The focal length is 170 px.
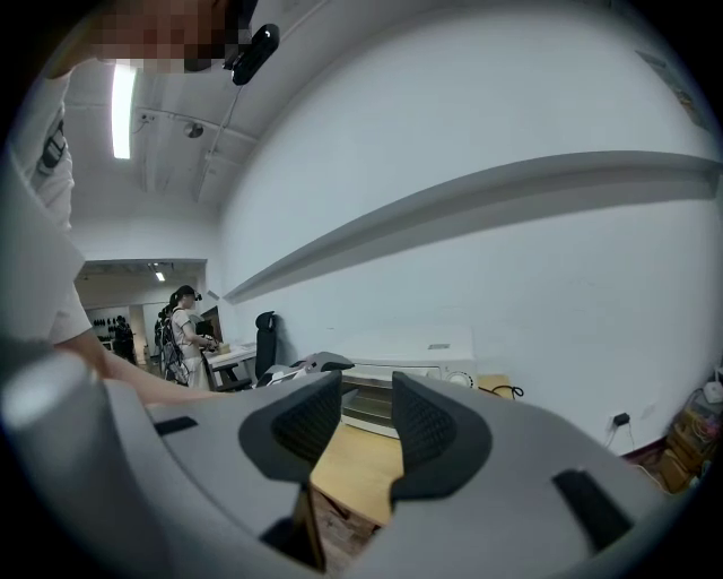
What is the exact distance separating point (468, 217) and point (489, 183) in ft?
0.52

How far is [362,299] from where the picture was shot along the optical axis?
90.9cm

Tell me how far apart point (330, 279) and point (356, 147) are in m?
0.74

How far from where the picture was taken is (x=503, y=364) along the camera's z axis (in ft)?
1.78

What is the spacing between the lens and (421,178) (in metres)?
0.54

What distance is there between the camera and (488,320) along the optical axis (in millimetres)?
579

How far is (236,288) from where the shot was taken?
1.80m

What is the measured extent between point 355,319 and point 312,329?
413mm

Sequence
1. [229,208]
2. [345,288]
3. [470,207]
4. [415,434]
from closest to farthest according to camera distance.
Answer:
[415,434] < [470,207] < [345,288] < [229,208]

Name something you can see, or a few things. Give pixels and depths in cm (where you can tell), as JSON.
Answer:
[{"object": "person", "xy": [182, 334]}, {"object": "oven", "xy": [368, 400], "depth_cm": 43.4}]

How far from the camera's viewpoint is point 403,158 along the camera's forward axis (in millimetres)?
573

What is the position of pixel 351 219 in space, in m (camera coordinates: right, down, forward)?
(-0.055, -0.301, 0.725)

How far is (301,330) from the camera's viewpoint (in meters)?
1.26

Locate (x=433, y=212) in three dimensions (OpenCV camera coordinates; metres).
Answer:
(0.298, -0.328, 0.674)

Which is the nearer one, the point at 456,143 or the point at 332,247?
the point at 456,143

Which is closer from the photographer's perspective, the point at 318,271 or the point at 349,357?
the point at 349,357

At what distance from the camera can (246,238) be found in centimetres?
148.1

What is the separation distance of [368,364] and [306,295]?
881mm
